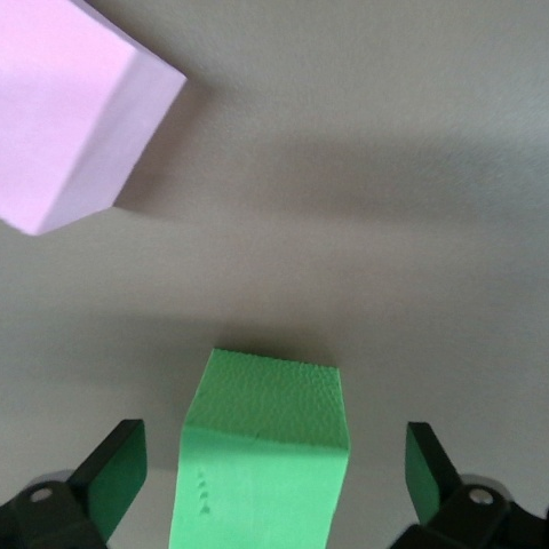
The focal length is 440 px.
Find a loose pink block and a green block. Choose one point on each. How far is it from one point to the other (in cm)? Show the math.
Loose pink block: at (42, 103), depth ≈ 11.8 cm
Green block: at (263, 459), depth ≈ 15.4 cm
Difference in the image plane ≈ 12.4 cm
Depth difference = 15.4 - 11.8 = 3.6 cm
Distance = √(difference in the image plane² + depth difference²) = √(12.4² + 3.6²) = 12.9 cm
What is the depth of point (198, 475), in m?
0.16
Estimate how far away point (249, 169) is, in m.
0.18
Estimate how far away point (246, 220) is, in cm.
19.0
